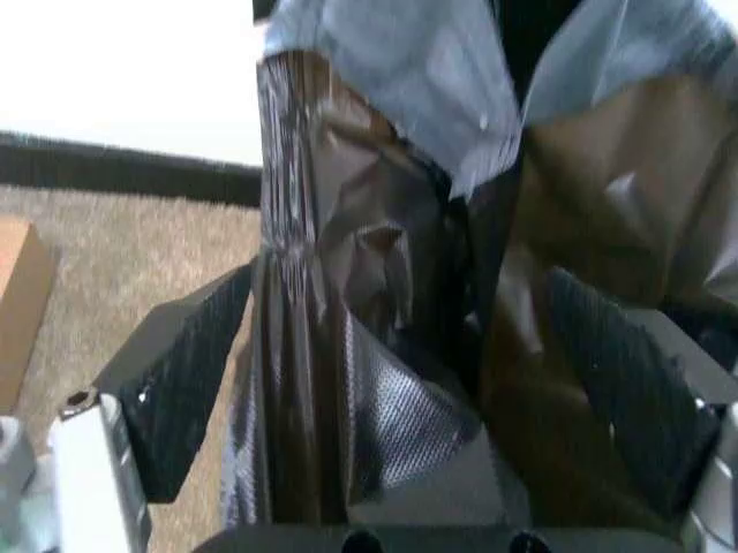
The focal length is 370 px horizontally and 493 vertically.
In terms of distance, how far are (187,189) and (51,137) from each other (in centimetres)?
13.0

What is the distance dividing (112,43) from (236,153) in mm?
135

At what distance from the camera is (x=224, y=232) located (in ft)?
1.468

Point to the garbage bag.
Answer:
[381,346]

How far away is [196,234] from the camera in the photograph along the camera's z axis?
43.6 centimetres

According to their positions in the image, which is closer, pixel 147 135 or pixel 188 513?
pixel 188 513

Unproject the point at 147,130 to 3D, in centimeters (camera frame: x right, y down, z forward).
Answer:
(-23.0, -11.7, 38.5)

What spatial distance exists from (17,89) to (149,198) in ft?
0.433

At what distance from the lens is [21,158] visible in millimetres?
381

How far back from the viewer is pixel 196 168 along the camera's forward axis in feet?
1.394

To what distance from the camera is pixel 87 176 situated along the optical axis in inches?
15.99

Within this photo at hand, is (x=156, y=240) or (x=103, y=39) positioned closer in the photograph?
(x=103, y=39)

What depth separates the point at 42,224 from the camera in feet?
1.280

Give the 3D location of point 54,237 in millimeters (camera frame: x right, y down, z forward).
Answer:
(-330, -33, 388)

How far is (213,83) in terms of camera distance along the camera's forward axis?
0.363 metres

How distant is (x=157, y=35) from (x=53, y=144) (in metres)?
0.159

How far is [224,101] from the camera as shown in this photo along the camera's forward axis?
377 mm
